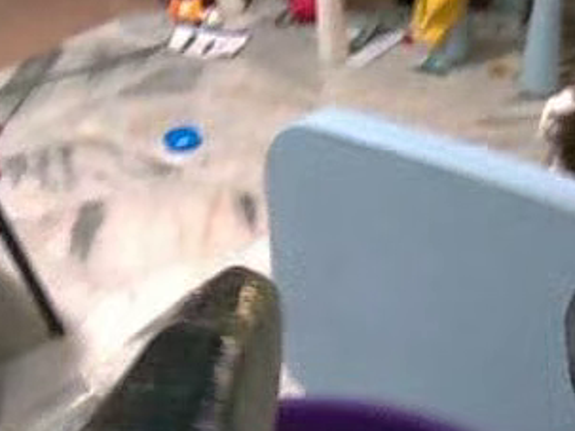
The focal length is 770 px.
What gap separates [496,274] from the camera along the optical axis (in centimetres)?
36.3

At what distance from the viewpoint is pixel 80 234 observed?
1.35 meters

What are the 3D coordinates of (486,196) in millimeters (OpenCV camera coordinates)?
(91, -9, 350)

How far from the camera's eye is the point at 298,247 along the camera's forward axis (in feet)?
1.48

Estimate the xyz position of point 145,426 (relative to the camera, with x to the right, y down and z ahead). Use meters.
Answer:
(-0.011, 0.017, 0.063)

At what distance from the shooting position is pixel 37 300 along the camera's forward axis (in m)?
1.13

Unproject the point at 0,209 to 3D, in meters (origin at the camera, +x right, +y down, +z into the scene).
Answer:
(-0.384, -0.006, 1.086)

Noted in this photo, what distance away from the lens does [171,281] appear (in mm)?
1230

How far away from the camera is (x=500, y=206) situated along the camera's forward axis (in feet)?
1.14

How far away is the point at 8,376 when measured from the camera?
1117mm

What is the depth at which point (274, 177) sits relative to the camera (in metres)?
0.44

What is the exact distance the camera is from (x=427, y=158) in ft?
1.20
